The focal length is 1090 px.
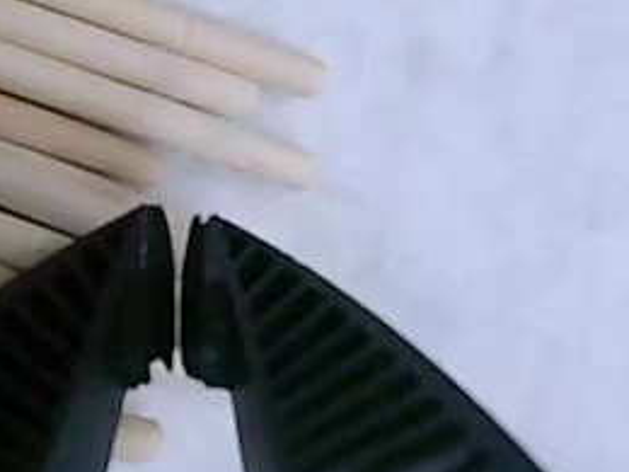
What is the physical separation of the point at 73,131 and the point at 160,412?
0.043m

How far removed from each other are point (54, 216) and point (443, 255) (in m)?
0.063

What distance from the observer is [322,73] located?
6.53 inches

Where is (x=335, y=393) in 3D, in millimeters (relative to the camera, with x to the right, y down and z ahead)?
(2, 15, 107)

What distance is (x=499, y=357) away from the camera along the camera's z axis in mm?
179

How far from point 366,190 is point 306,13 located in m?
0.029

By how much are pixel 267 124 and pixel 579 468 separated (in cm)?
7.5

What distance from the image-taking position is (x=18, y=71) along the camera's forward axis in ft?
0.482

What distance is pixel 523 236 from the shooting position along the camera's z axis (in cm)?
18.1

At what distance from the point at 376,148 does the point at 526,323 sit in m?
0.038

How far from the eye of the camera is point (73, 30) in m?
0.150

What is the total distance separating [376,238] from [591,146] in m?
0.041

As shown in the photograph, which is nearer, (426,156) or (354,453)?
(354,453)

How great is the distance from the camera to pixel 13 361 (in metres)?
0.111

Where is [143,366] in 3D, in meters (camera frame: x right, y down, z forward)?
(-0.021, 0.016, 0.132)

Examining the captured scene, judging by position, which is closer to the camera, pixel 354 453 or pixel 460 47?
pixel 354 453

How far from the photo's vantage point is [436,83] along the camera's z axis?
17.5 cm

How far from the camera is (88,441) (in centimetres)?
11.3

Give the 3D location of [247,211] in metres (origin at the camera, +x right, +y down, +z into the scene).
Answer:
(-0.010, -0.004, 0.165)

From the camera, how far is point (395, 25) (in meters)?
0.172
